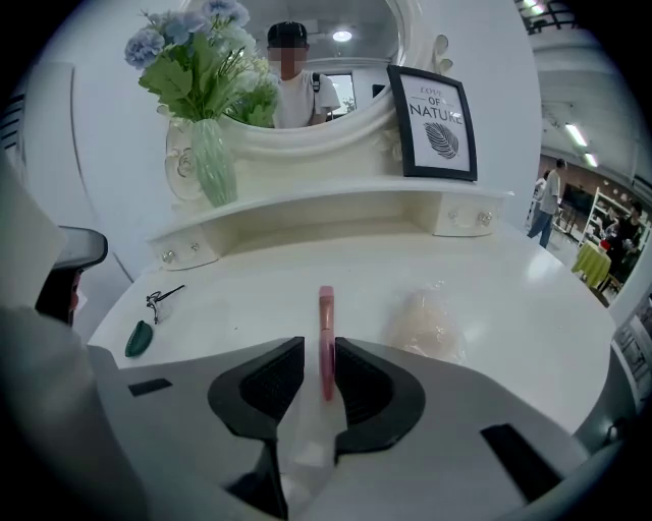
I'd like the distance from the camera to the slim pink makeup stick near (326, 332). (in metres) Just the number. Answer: 0.117
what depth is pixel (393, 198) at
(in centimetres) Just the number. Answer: 28.9
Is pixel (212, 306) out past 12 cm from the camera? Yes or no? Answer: yes
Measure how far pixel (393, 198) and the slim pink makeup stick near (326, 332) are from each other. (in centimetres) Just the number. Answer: 29.2
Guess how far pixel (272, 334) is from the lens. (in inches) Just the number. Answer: 5.0
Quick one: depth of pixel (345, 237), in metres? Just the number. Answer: 0.258
